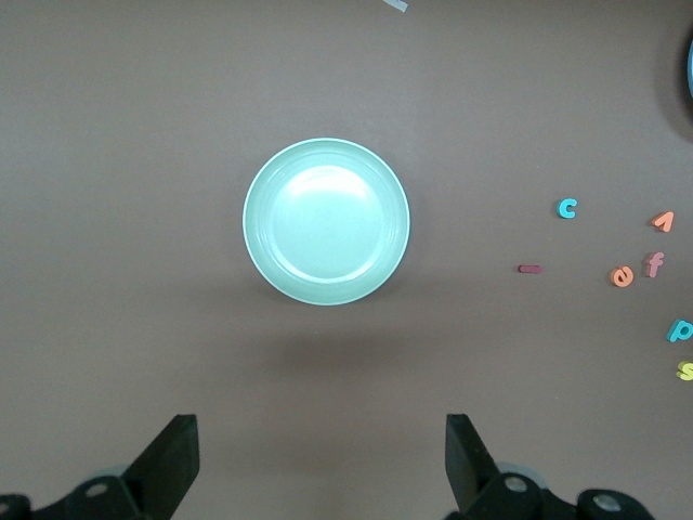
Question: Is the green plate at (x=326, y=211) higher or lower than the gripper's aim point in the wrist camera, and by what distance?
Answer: Looks like 0.096 m up.

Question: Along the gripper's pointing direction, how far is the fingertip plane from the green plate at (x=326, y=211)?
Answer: Around 0.361 m forward.

